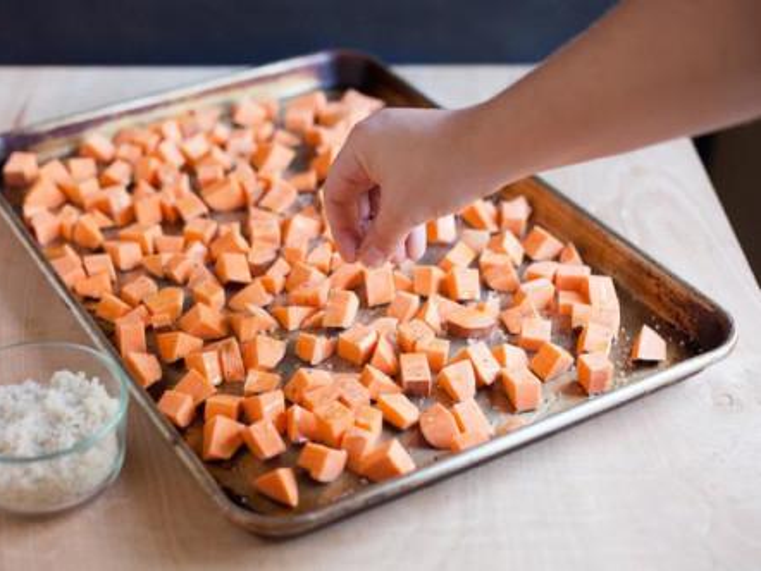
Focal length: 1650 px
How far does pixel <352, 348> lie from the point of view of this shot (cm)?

Around 107.4cm.

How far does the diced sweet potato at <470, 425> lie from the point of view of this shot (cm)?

Around 100.4cm.

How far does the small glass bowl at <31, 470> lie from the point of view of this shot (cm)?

Around 92.2cm.

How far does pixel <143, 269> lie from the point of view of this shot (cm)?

Around 117.7cm.

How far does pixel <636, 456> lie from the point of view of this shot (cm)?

Around 99.9cm.

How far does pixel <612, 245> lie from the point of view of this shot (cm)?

Around 116.1cm.

